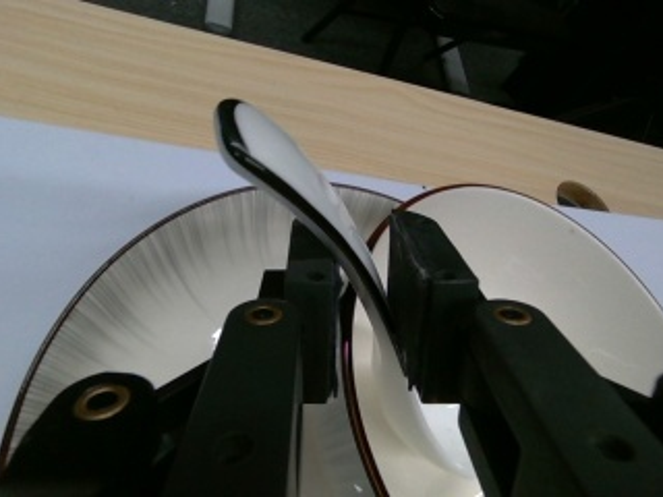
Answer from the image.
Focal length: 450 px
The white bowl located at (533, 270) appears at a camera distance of 0.15 m.
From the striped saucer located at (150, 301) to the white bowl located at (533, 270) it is 0.12 m.
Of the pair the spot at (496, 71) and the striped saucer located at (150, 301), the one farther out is the spot at (496, 71).
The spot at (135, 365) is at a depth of 0.13 m.
